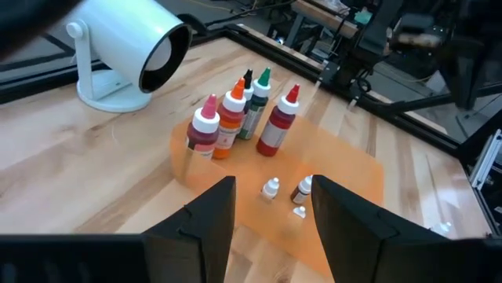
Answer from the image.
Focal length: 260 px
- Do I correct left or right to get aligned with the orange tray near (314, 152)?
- right
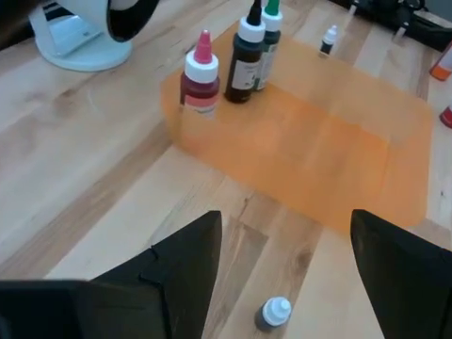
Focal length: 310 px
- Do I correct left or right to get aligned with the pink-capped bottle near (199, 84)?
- left
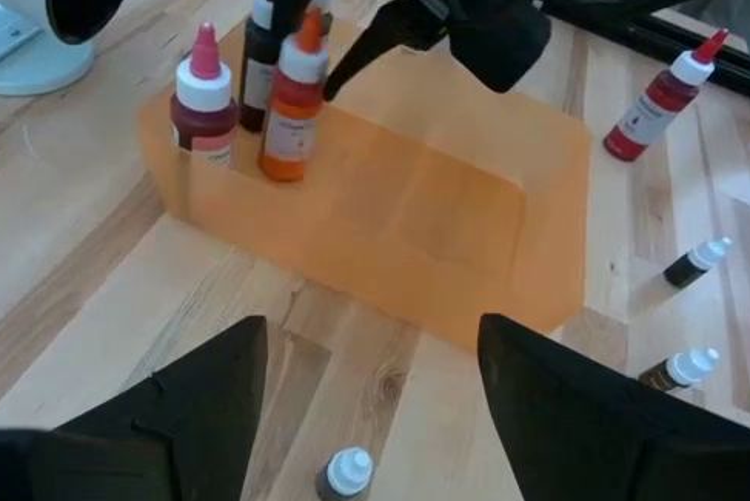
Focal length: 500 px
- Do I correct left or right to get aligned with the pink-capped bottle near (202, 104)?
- left
